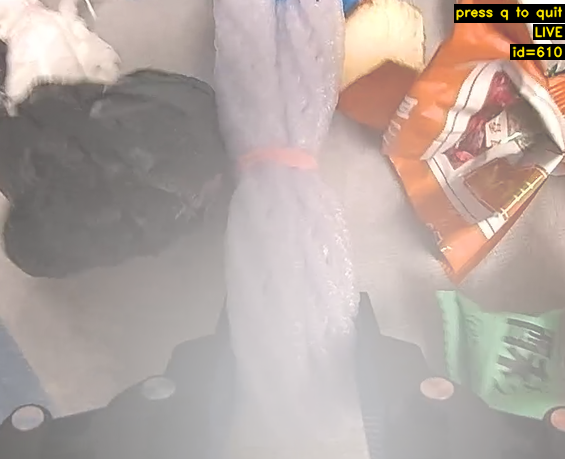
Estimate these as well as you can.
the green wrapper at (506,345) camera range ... 10cm
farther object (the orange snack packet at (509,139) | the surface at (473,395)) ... The orange snack packet at (509,139)
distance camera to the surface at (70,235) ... 11cm
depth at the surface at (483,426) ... 7cm
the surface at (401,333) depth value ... 13cm
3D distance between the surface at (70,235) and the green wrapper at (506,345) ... 12cm
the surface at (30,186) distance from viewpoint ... 11cm
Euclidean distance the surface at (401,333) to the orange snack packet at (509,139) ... 7cm
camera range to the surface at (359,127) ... 16cm
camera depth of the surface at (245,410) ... 10cm
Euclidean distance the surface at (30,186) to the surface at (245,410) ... 8cm
